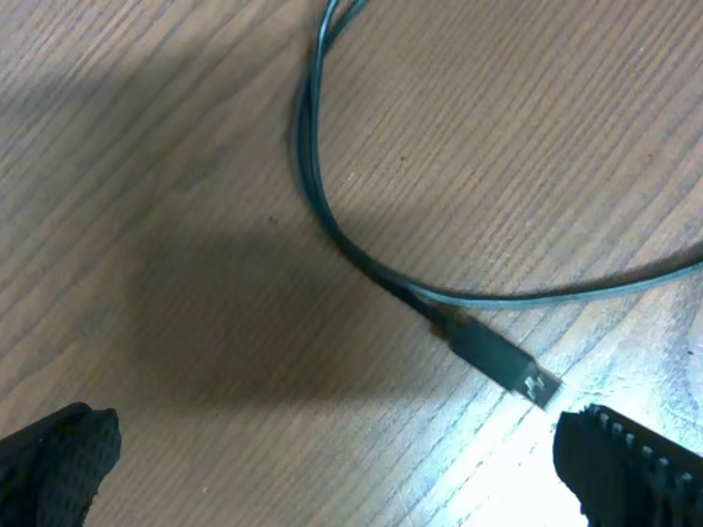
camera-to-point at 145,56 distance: 8.8 in
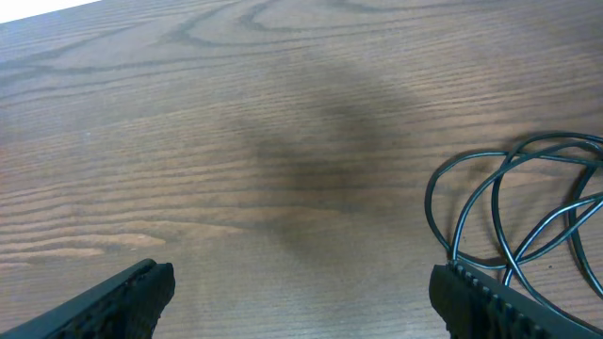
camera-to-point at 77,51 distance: 15.3 in
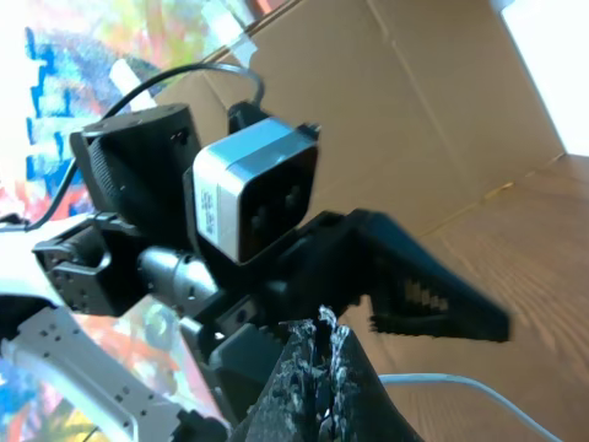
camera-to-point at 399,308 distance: 7.9 in
